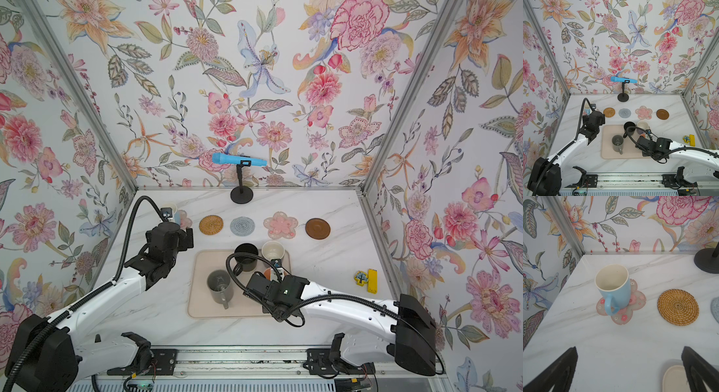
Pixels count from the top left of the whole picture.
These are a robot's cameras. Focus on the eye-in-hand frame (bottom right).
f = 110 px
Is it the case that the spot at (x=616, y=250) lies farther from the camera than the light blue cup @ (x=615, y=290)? Yes
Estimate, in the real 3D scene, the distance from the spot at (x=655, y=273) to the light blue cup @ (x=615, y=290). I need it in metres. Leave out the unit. 0.204
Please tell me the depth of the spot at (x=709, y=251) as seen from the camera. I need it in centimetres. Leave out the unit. 36.6
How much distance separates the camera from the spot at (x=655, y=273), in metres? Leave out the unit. 0.383
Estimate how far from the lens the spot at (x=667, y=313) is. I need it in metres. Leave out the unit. 0.291
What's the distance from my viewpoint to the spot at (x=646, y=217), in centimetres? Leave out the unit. 38.6
